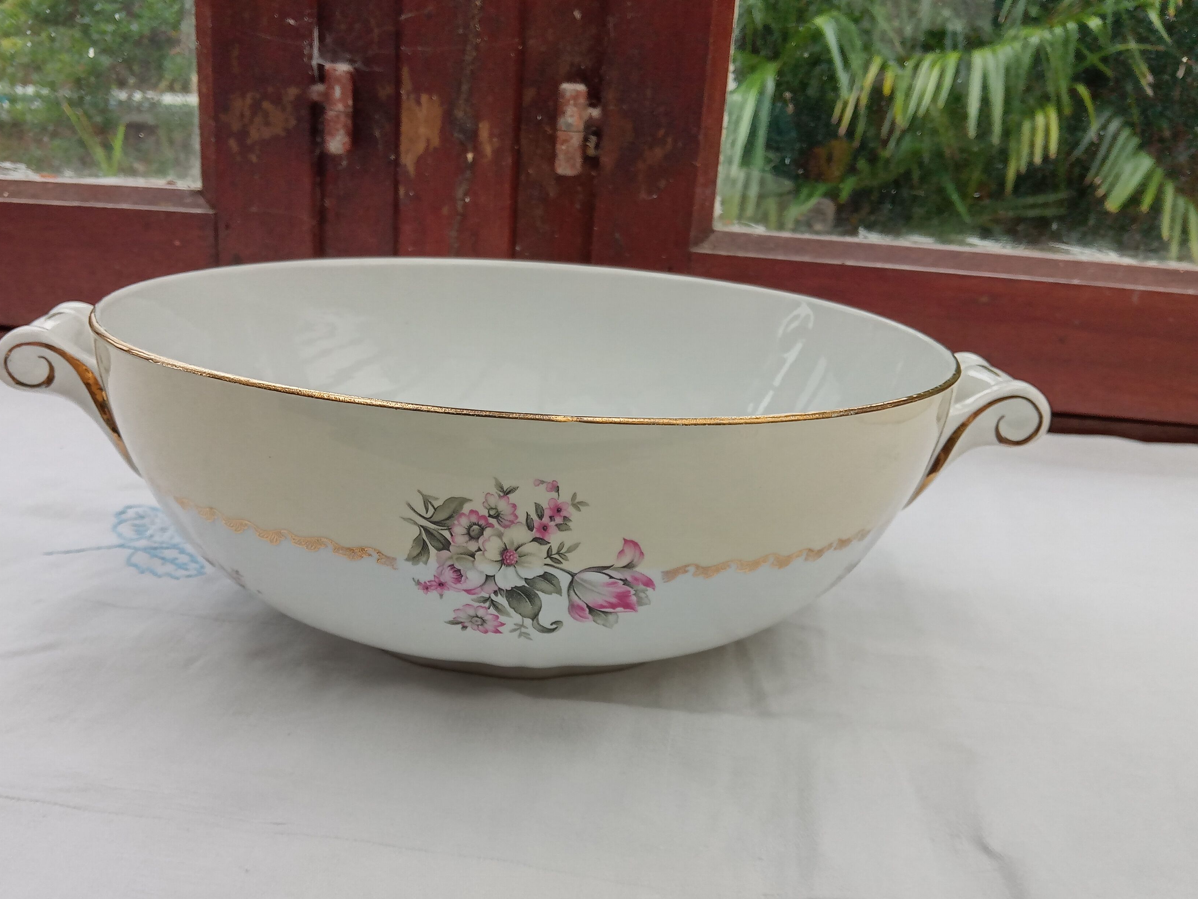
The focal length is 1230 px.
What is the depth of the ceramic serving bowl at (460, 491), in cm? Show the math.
Edge pixels: (0, 354), (1048, 429)
True span: about 31.5 cm
Span in pixels = sqrt((1048 - 0)^2 + (429 - 354)^2) = 1051 px
Distance from the camera = focal length * true span / span in pixels = 1230 * 31.5 / 1051 = 36.9 cm
